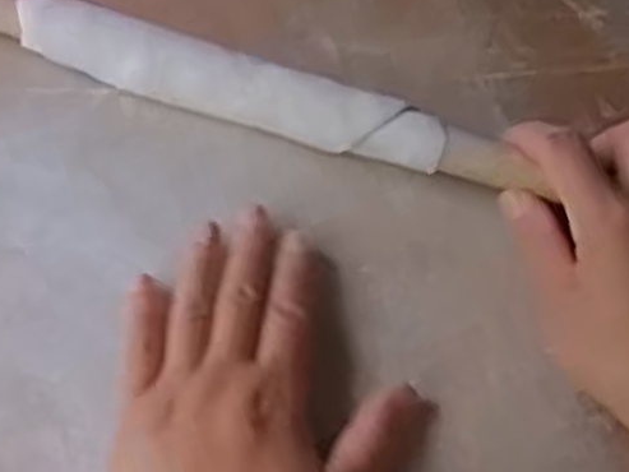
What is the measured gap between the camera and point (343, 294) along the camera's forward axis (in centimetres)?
41.8

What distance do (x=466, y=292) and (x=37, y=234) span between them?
0.187 meters

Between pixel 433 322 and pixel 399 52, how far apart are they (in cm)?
14.5

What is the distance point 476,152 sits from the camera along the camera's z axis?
437 mm

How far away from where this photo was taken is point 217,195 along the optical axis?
1.408 ft

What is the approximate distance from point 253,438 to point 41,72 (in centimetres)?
21.7

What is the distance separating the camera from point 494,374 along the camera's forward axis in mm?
407

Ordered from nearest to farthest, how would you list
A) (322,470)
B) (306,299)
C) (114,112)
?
(322,470), (306,299), (114,112)

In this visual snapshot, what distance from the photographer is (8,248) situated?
1.361 feet

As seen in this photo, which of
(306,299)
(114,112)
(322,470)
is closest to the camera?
(322,470)

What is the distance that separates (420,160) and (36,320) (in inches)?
7.09

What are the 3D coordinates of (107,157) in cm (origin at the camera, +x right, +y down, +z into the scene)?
(-9.4, -3.6, 43.9)

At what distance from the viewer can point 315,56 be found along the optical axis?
0.481 meters

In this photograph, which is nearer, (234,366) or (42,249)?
(234,366)

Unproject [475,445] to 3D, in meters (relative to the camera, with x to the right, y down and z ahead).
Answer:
(0.063, 0.083, 0.389)

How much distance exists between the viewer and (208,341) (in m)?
0.382

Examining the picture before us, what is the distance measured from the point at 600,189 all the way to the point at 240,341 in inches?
5.94

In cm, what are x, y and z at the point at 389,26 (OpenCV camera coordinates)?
(3.7, -10.4, 49.6)

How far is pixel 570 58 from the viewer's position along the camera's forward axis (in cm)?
49.0

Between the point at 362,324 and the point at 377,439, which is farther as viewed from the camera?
the point at 362,324

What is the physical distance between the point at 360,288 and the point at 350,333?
0.074 ft

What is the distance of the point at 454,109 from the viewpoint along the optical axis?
474 mm

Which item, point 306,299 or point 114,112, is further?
point 114,112
